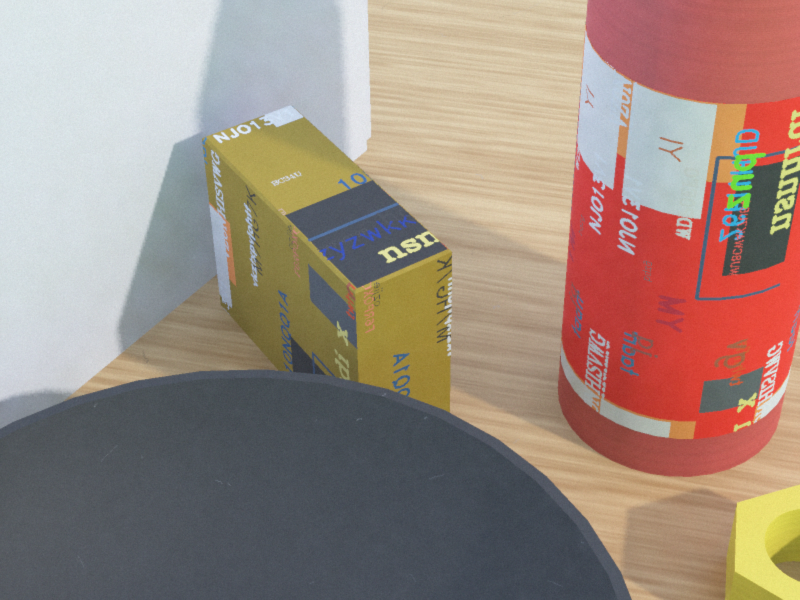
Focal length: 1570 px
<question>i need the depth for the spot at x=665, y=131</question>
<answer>35.9 cm</answer>
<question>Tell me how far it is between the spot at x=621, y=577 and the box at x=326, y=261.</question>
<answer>11.2 cm</answer>
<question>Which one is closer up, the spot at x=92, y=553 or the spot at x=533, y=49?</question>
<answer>The spot at x=92, y=553</answer>
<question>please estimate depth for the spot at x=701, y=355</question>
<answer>39.9 cm</answer>
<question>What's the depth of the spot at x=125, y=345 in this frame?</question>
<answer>46.9 cm</answer>
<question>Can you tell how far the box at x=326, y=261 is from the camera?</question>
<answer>40.0 cm</answer>
